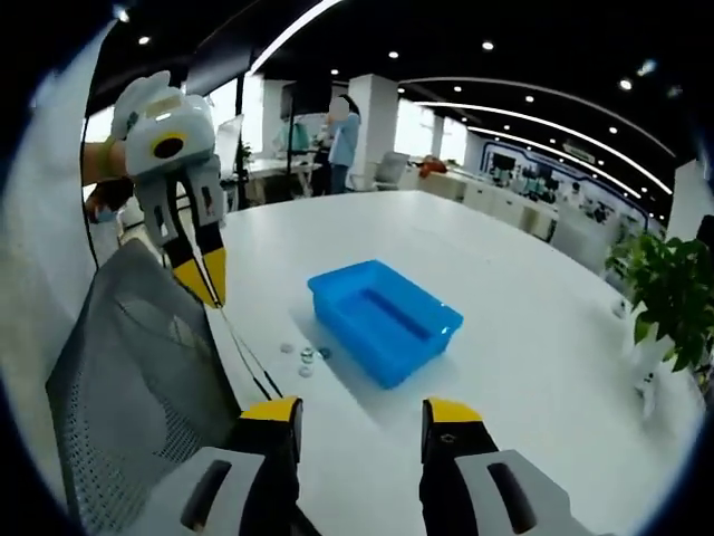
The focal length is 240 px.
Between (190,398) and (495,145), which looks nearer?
(190,398)

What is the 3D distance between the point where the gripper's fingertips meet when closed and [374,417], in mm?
105

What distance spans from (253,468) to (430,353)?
222mm

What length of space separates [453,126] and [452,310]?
6318mm

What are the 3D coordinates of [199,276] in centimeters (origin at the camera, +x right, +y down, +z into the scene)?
(-12.8, -0.7, 15.6)

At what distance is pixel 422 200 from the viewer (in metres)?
1.004

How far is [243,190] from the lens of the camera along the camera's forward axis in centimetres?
85.6

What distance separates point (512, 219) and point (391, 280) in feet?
8.085

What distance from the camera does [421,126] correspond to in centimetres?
435.0

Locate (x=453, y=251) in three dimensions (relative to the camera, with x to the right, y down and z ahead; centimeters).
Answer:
(23.2, -8.3, 55.2)

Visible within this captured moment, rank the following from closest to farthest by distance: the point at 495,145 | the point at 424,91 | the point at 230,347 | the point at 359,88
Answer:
the point at 230,347 < the point at 359,88 < the point at 424,91 < the point at 495,145

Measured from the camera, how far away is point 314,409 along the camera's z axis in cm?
20.6

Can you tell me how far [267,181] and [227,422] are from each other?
9.105ft

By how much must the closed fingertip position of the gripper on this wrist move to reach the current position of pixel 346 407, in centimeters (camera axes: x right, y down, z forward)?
(-1.8, 5.9, 8.7)

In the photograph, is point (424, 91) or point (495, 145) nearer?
point (424, 91)

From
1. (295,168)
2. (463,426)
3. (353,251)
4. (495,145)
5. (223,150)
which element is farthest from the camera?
(495,145)

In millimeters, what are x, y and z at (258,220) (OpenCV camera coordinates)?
(-297, -188, 622)

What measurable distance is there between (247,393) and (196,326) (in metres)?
0.131

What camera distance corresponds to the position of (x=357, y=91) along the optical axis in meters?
3.038

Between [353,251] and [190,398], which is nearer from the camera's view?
[190,398]

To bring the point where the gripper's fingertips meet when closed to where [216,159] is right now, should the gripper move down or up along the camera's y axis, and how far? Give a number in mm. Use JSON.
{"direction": "up", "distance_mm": 168}

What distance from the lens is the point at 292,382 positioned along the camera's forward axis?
229mm

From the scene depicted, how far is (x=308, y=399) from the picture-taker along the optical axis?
0.705ft

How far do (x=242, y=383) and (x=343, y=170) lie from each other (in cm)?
228.7

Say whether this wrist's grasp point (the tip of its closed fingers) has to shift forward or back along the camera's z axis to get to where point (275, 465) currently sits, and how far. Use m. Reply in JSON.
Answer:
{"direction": "back", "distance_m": 0.070}

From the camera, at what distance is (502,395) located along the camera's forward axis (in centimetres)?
22.4

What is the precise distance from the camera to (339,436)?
185 millimetres
